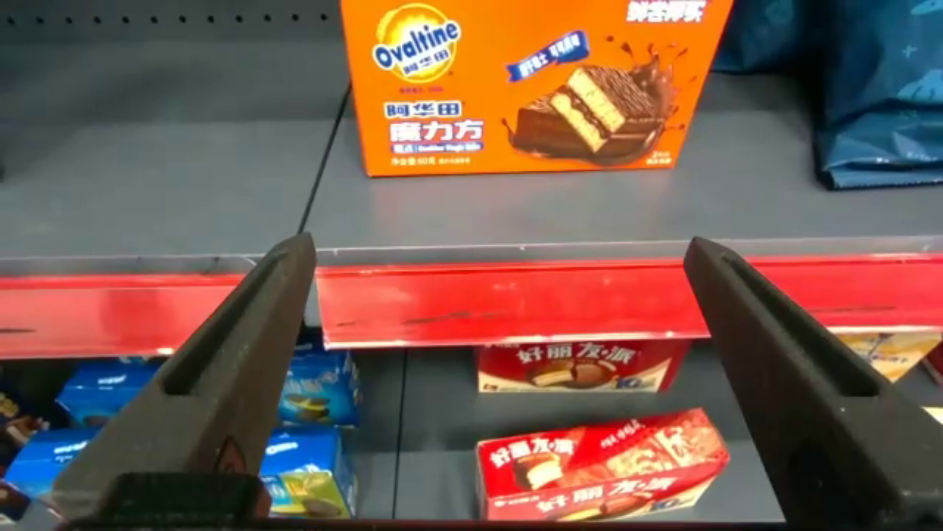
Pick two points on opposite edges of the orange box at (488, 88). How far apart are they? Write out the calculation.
Real size ≈ 16.5 cm
Opposite edges: (354, 88), (700, 88)
Apparent size = 700 − 354 = 346 px
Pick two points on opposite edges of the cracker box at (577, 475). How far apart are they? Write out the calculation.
Real size ≈ 23.6 cm
Opposite edges: (479, 491), (727, 453)
Apparent size = √((727 − 479)² + (491 − 453)²) = 251 px
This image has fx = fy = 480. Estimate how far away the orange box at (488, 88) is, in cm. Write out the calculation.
Depth = focal length × real size / apparent size = 480 × 16.5 / 346 = 22.9 cm
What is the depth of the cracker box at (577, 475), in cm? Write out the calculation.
Depth = focal length × real size / apparent size = 480 × 23.6 / 251 = 45.1 cm
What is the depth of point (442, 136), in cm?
24.3
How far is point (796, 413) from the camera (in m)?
0.081
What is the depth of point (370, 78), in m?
0.221
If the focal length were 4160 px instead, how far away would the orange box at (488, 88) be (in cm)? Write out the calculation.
Depth = focal length × real size / apparent size = 4160 × 16.5 / 346 = 198.4 cm
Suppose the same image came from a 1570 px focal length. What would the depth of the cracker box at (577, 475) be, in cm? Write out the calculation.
Depth = focal length × real size / apparent size = 1570 × 23.6 / 251 = 147.6 cm
